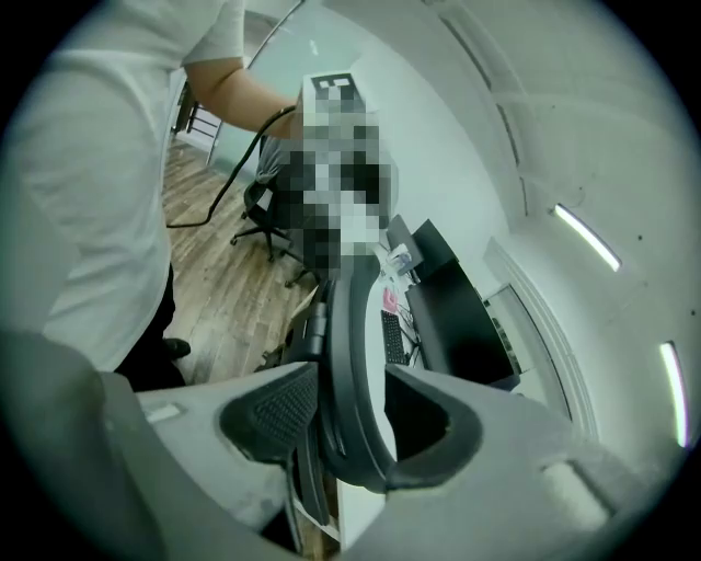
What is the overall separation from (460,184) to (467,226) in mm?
940

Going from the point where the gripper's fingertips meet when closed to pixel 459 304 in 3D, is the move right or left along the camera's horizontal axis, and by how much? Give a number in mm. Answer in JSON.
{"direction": "right", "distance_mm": 552}

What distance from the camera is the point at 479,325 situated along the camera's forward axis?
61.6cm

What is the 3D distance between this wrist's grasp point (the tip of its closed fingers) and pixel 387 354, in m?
0.757

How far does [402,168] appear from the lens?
2167 mm

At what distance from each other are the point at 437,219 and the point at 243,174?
338.2 centimetres

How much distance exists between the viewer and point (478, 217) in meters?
2.759

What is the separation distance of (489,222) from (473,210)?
624 mm

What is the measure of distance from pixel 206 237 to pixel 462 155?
3647 mm

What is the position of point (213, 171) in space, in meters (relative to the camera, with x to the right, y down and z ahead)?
(-2.009, -1.613, 1.718)

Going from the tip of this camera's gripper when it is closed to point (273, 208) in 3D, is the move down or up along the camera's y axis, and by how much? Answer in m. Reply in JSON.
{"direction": "up", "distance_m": 0.653}

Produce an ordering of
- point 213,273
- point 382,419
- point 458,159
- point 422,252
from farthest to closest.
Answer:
point 458,159 > point 422,252 > point 213,273 > point 382,419

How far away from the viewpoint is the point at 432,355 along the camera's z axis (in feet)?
2.502

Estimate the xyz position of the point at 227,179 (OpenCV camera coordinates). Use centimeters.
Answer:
(-179.9, -149.9, 184.4)

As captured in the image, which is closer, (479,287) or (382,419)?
(382,419)

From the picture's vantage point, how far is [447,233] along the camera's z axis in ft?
9.906

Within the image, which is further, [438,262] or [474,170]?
[474,170]

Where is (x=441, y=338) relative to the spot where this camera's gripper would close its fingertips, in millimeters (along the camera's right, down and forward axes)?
(470, 232, 647)

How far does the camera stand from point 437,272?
0.905m

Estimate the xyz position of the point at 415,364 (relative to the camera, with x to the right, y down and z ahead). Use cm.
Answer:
(37.1, 47.2, 85.2)

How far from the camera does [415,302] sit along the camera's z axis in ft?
3.148

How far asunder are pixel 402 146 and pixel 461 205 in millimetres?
1572

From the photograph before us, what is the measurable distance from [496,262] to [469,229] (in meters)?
1.244

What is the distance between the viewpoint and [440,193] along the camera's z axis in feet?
8.027

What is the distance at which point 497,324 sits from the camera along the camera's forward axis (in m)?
2.855

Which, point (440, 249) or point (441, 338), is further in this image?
point (440, 249)

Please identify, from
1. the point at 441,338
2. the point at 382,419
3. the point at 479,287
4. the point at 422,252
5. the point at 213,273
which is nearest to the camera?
the point at 382,419
